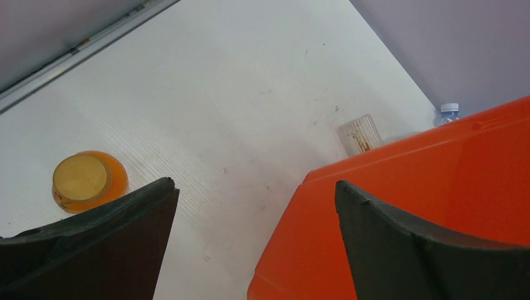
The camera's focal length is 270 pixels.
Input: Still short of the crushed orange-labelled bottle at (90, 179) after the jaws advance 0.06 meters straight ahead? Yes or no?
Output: no
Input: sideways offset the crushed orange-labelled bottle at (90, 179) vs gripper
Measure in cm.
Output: Estimate: 13.8 centimeters to the left.
